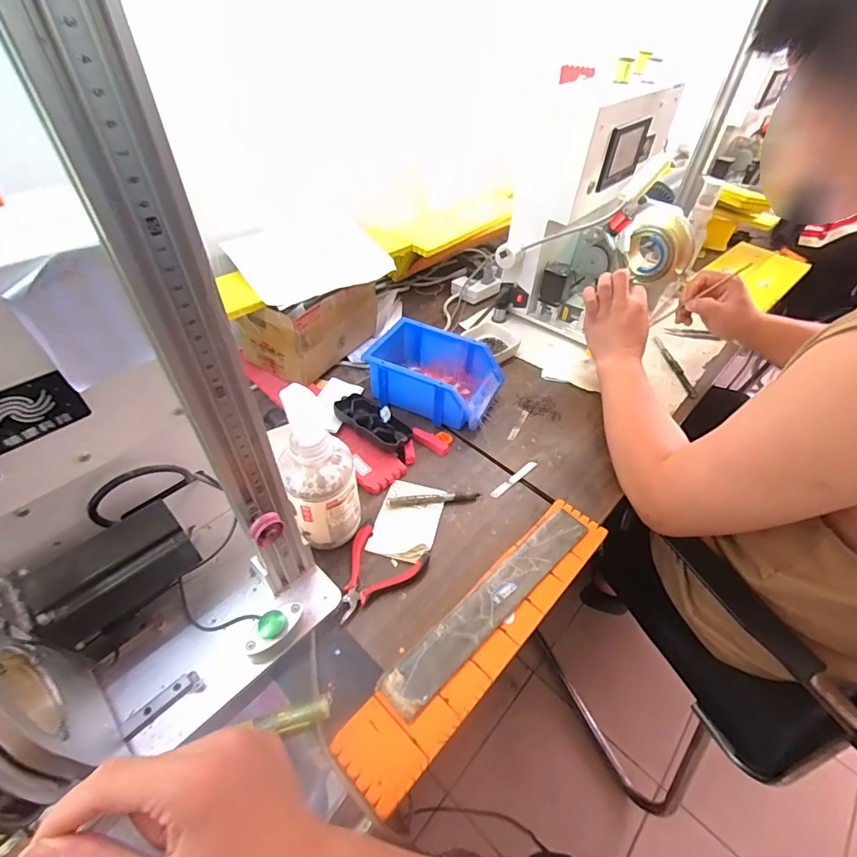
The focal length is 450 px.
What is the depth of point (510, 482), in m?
0.588
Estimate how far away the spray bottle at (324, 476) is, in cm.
45.6
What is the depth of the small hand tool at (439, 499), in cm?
55.6
